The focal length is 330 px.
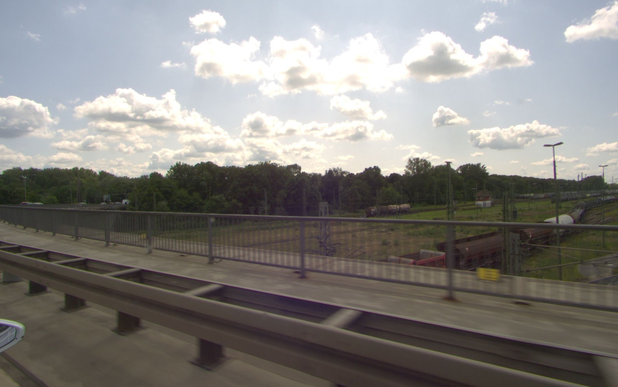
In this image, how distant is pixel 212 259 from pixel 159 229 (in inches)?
78.7

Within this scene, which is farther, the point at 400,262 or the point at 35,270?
the point at 400,262

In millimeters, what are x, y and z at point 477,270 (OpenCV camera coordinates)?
(21245, 9290, 40547)

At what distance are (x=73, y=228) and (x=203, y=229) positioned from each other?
7116 millimetres

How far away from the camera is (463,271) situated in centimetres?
3531

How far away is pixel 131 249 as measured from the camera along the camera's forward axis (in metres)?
8.76

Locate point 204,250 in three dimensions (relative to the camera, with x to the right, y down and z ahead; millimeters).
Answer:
(-2618, 1388, 8203)

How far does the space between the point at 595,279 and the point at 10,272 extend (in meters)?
46.8

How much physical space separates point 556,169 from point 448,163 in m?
32.2

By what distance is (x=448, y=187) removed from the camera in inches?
2133

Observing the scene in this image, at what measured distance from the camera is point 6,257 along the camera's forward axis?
15.6ft

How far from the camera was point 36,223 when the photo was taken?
14105 mm

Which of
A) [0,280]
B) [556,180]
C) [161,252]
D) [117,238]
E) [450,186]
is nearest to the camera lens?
[0,280]

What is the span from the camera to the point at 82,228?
10.7 meters

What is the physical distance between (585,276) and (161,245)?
43.7 m

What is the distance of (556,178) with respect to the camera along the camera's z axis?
2220 cm

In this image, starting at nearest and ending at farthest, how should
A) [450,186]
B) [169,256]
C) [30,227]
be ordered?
[169,256] → [30,227] → [450,186]

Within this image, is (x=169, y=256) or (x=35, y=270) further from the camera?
(x=169, y=256)

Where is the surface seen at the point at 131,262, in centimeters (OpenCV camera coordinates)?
(-382, 142, 702)

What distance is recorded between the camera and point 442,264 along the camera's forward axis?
107 ft

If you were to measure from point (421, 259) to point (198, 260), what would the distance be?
32.1 meters

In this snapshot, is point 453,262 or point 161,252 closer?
point 161,252

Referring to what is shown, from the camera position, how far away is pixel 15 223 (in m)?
18.4
